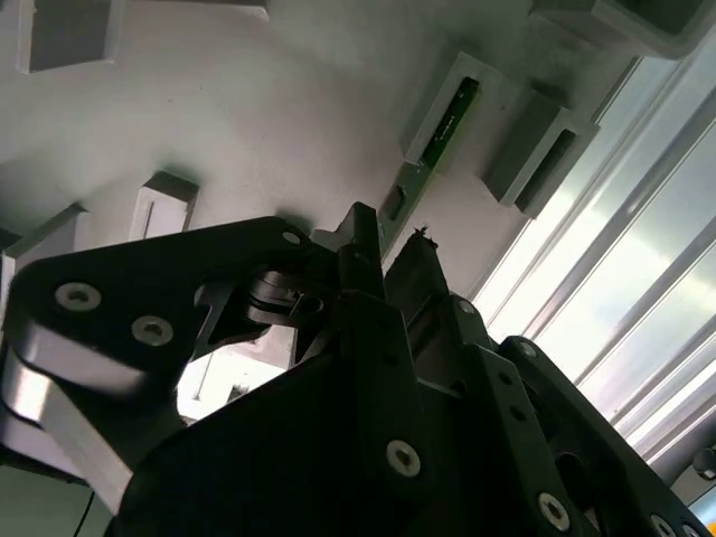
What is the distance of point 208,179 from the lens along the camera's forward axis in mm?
166

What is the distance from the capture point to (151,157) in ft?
0.53

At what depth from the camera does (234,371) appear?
23.0 centimetres

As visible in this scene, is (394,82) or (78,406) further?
(394,82)

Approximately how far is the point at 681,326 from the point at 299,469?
22.5 cm

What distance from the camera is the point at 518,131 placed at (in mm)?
154

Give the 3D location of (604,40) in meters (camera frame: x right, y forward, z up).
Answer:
(0.075, 0.131, 0.068)

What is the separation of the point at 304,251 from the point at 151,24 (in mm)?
95

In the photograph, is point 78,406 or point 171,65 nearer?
point 78,406

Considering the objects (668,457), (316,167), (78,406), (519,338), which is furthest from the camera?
(668,457)

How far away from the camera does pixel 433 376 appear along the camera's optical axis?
0.11 metres

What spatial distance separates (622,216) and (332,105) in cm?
12.9

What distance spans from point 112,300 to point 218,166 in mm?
103

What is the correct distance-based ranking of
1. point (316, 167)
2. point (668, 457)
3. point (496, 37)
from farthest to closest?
1. point (668, 457)
2. point (316, 167)
3. point (496, 37)

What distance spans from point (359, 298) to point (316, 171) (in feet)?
0.28

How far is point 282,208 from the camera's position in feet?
0.57

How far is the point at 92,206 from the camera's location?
6.79 inches

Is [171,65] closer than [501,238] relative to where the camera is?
Yes

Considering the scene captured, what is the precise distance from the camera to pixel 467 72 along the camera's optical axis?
0.13 metres

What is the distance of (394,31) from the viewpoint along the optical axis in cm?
14.2

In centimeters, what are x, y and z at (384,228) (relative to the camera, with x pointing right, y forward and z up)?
(1.0, 16.2, 1.4)

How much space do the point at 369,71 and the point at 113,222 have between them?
11.6cm

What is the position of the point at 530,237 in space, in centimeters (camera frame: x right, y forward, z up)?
(7.5, 18.9, 1.2)
